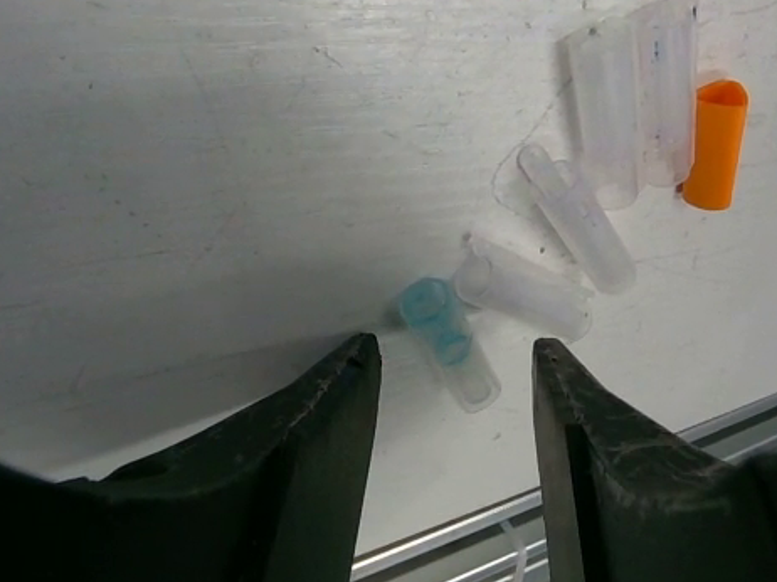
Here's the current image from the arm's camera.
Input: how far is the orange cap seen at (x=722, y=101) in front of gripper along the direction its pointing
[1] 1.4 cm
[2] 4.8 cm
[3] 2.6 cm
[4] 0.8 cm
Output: 2
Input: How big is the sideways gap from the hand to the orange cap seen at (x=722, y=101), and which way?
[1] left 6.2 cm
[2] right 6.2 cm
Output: 2
